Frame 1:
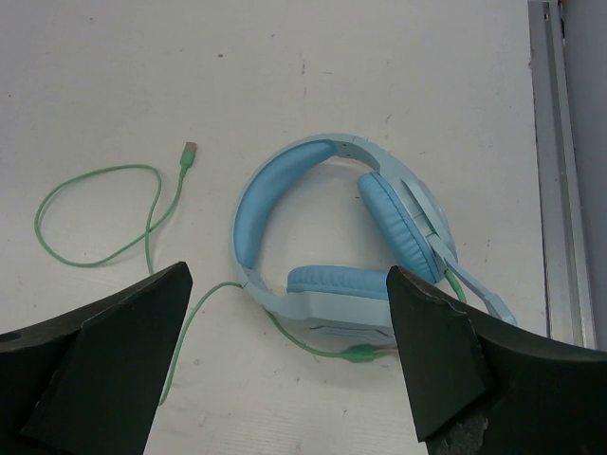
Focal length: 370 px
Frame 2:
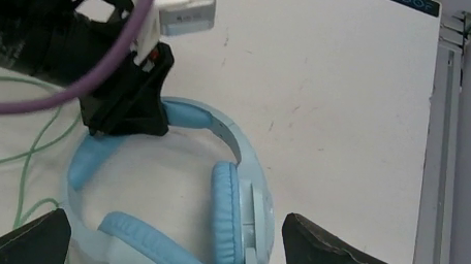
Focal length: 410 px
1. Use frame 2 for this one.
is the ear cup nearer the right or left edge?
Left
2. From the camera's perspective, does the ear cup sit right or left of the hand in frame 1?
Right
